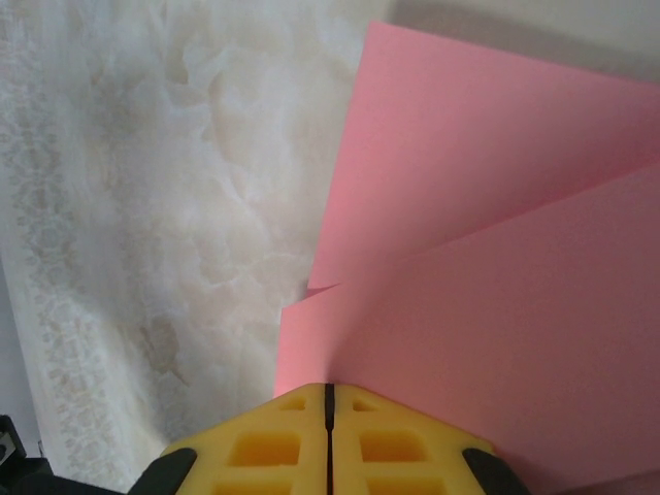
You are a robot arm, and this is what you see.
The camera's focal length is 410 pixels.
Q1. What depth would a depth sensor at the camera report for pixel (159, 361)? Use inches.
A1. ~7.0 inches

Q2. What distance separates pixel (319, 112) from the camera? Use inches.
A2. ~3.3 inches

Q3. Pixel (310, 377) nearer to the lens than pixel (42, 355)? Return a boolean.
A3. true

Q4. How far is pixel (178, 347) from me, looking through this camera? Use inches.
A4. ~6.2 inches

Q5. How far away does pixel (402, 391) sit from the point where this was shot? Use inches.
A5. ~3.1 inches

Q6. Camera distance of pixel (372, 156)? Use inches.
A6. ~3.0 inches

